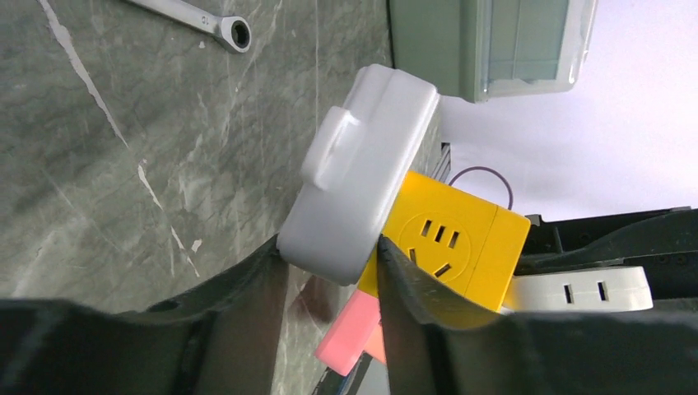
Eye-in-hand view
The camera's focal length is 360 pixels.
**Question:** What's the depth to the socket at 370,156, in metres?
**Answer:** Roughly 0.117 m.

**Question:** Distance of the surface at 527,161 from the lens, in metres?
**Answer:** Roughly 0.760 m.

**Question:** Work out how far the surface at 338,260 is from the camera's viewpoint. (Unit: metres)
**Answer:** Roughly 0.114 m.

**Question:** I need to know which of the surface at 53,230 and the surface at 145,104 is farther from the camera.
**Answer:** The surface at 145,104.

